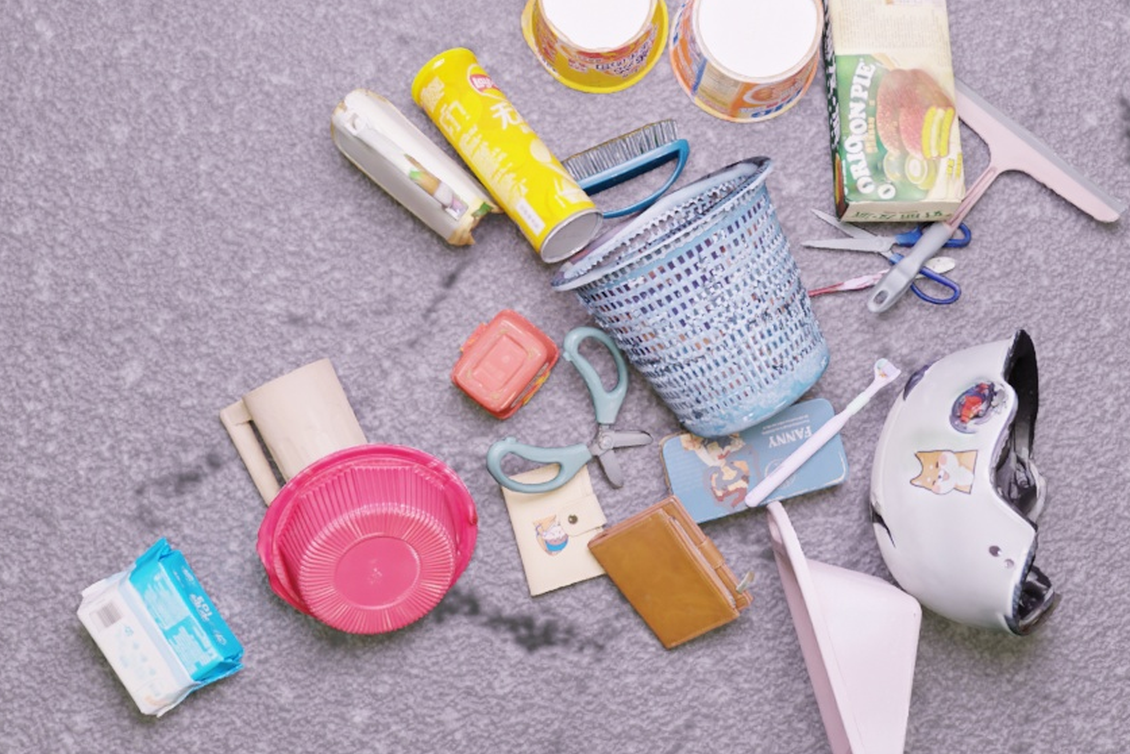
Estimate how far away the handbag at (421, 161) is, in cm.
110.9
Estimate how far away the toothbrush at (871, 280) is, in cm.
122.3
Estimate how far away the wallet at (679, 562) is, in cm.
115.4
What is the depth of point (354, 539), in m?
1.07
